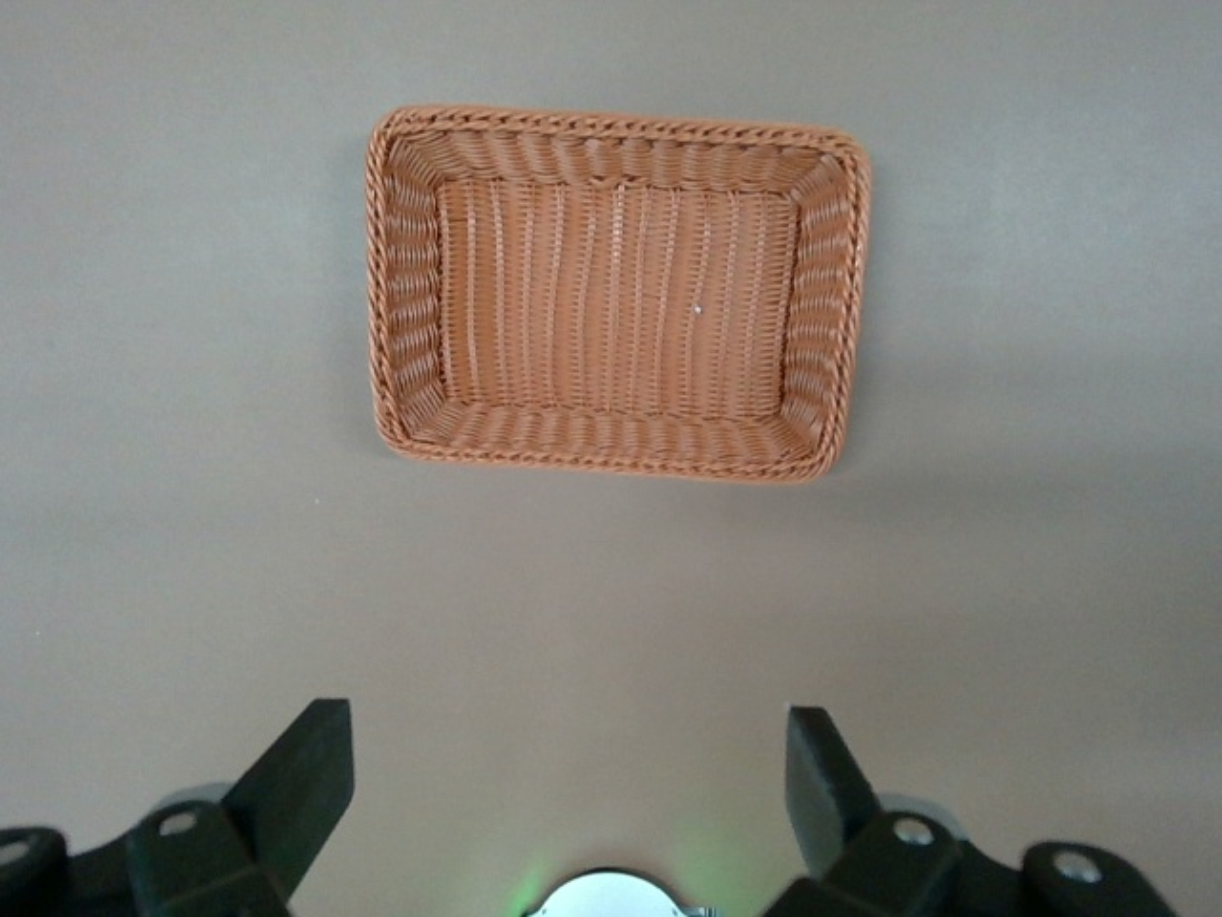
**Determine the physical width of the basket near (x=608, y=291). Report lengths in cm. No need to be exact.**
around 24cm

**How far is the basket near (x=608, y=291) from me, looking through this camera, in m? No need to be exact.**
around 0.57m

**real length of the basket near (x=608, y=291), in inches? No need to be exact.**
around 14in

